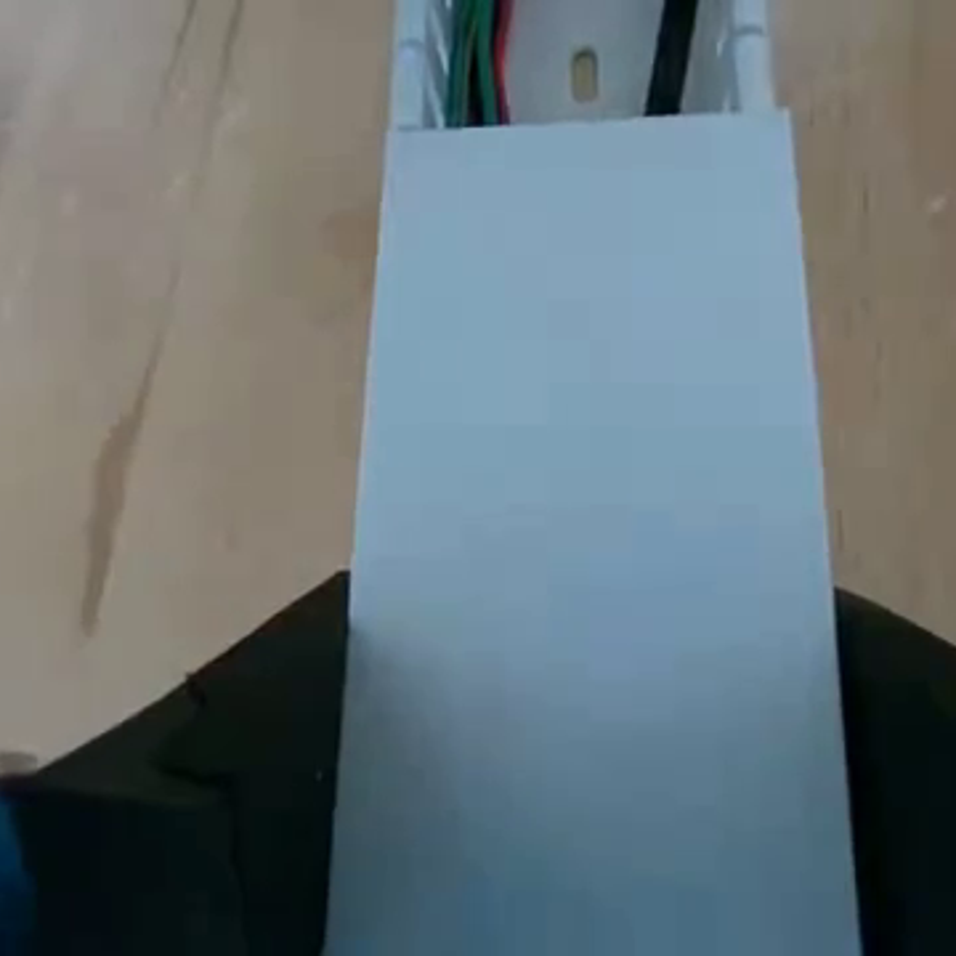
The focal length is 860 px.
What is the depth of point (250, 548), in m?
0.139
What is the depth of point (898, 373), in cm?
13.5
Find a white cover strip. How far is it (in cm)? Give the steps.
Location: (585, 455)
Endpoints: (357, 535), (824, 535)
Span in pixels = 824 - 357 = 467 px
Physical span ≈ 4.6 cm
Distance from the camera = focal length × physical span / span in pixels = 860 × 4.6 / 467 = 8.5 cm
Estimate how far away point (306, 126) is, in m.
0.162
